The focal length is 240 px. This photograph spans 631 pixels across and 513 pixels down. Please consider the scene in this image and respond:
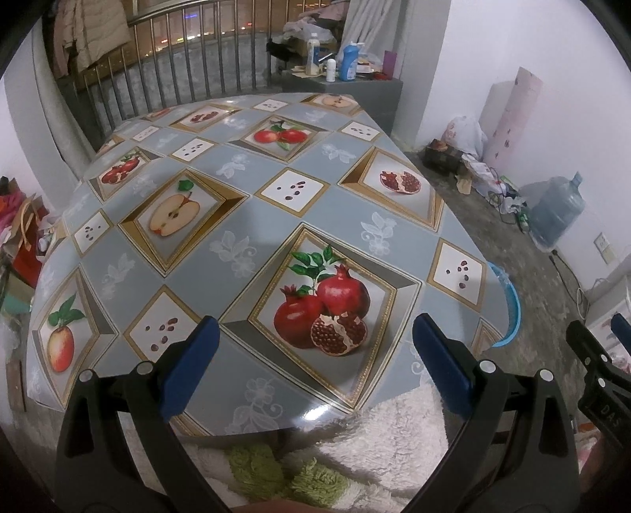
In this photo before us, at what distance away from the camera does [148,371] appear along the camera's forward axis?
0.059 m

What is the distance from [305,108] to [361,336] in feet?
1.471

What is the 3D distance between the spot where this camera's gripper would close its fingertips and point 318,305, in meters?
0.067

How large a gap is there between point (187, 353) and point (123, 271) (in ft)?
0.667

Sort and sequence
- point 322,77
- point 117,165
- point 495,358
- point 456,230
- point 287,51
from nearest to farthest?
point 456,230
point 117,165
point 495,358
point 322,77
point 287,51

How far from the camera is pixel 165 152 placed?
335 millimetres

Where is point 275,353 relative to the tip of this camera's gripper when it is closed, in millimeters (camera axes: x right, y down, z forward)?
(-31, 43, 40)

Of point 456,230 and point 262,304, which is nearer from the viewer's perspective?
point 262,304

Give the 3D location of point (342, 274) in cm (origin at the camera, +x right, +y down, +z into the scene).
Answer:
(2.2, 2.1, 21.7)

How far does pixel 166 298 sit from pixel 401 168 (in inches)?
13.40

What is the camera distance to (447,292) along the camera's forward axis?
208 millimetres

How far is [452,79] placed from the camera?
94.4 centimetres

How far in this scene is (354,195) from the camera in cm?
28.3

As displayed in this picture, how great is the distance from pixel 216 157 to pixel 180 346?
31.5 cm

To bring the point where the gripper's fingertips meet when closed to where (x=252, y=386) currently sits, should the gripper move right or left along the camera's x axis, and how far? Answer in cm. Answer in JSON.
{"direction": "left", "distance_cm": 4.7}

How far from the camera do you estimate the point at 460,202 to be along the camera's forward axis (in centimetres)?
105.0

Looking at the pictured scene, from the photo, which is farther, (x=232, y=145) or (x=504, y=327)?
(x=232, y=145)

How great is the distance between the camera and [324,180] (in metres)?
0.295

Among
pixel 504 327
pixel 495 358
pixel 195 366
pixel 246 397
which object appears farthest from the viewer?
pixel 495 358

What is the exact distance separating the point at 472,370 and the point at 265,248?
7.90 inches

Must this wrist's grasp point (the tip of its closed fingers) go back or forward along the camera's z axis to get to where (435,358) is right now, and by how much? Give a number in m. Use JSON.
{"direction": "back", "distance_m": 0.048}

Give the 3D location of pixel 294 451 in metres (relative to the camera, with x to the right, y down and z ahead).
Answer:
(-0.021, 0.187, 0.168)

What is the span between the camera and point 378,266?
222 mm

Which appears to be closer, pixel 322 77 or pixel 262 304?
pixel 262 304

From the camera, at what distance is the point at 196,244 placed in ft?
0.744

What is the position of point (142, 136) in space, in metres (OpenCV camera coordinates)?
(-0.386, -0.250, 0.384)

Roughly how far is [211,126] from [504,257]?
1.185 m
